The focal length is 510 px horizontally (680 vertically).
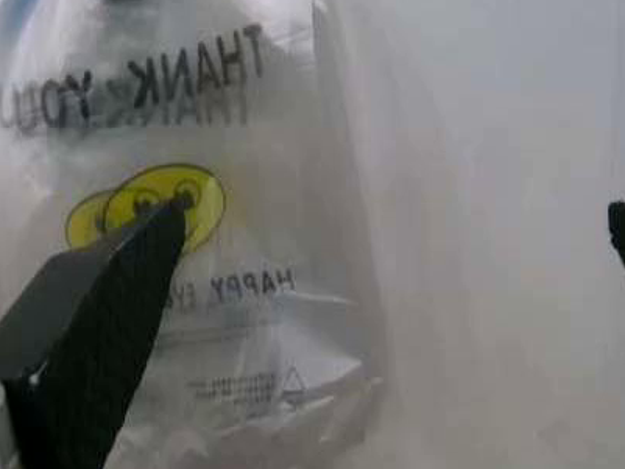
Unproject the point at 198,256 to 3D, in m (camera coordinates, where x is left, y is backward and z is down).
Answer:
(0.095, -0.431, 0.013)

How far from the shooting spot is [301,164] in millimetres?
390

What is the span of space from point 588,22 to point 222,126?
0.967 feet

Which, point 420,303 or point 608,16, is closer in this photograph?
point 608,16

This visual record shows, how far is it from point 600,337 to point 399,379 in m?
0.180

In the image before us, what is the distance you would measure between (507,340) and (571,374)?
0.204 ft

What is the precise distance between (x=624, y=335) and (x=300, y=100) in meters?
0.319

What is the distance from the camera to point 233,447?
42.2cm

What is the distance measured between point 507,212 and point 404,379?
0.150 m

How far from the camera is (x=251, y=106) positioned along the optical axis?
1.298 feet

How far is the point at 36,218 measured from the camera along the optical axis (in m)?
0.447

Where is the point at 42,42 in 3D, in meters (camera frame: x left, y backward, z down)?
(0.223, -0.424, -0.119)

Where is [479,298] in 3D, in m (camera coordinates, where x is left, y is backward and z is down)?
(-0.149, -0.443, 0.043)

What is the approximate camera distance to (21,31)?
43.1cm

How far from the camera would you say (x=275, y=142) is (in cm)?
39.5

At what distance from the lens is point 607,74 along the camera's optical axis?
0.379 m

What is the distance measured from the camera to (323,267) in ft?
1.320

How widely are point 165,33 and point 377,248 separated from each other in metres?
0.222

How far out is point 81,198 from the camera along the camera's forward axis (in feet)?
1.431
